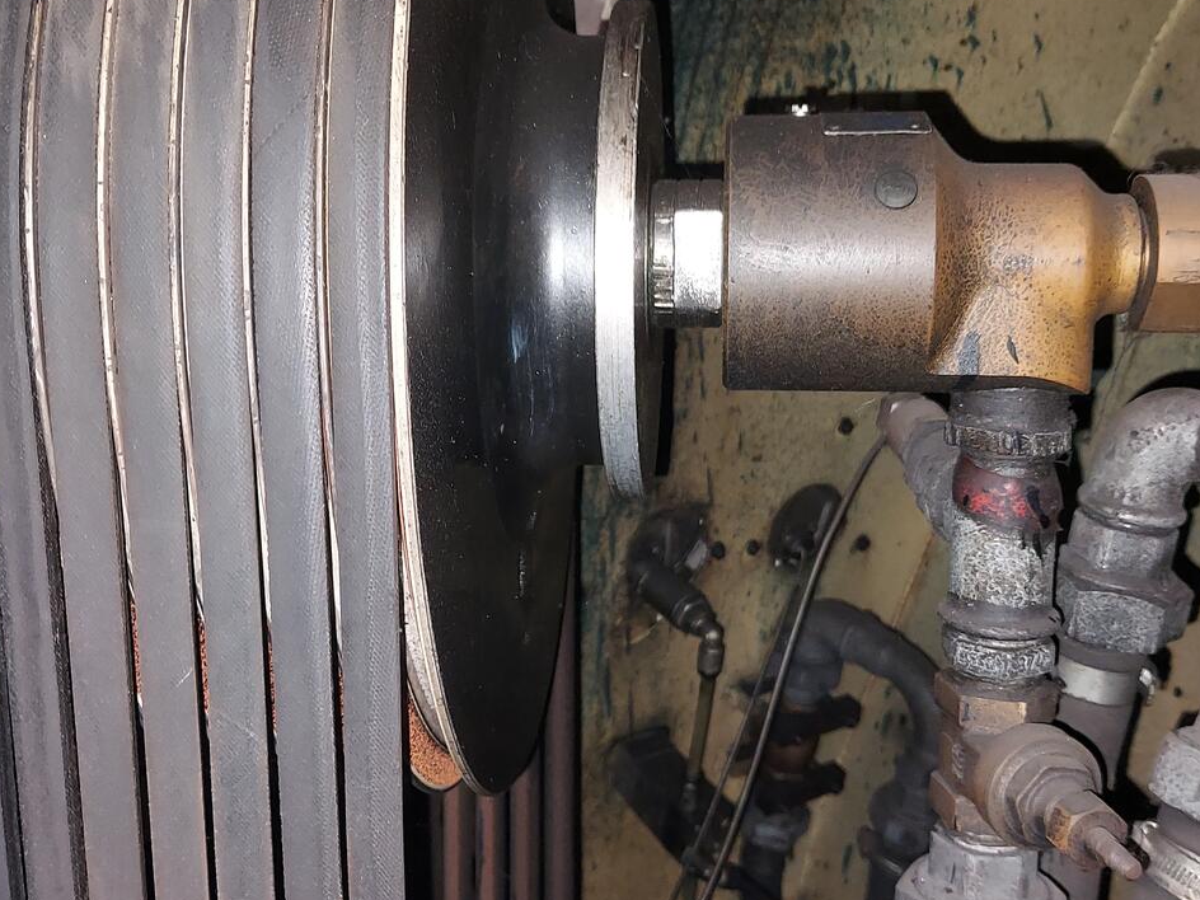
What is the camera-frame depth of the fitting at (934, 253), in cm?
41.4
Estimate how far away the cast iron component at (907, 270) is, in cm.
41.4
